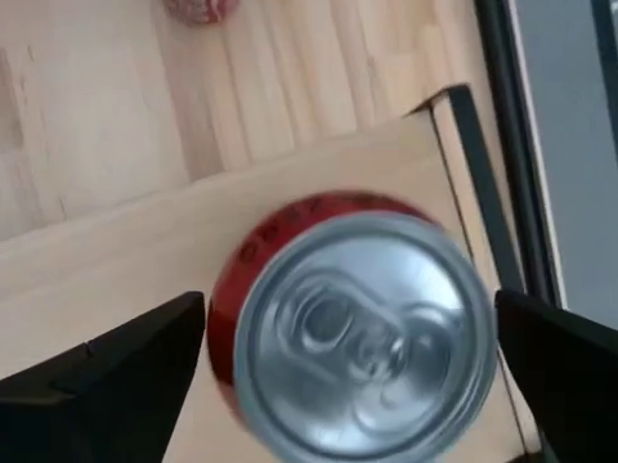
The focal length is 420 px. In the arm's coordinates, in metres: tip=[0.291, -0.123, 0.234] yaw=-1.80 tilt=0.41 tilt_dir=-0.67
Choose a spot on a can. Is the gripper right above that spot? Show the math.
Can: at (350, 323)
Spot straight below the gripper: (355, 306)
Offset right in the picture: about -0.001 m
Offset up in the picture: about -0.003 m
Picture right, in the arm's axes = (cos(yaw), sin(yaw)) = (cos(-1.80), sin(-1.80)) = (-0.227, -0.974)
Picture up, in the arm's axes = (-sin(yaw), cos(yaw)) = (0.974, -0.227)
Move = offset right * picture right + offset up * picture up = -0.001 * (-0.227, -0.974) + (-0.003) * (0.974, -0.227) = (-0.003, 0.002) m
Goal = tip + move = (0.291, -0.123) + (-0.003, 0.002) = (0.288, -0.121) m
Distance to move = sqrt((-0.003)^2 + 0.002^2) = 0.004 m
Lined up (within 0.02 m)? 0.004 < 0.02, so yes
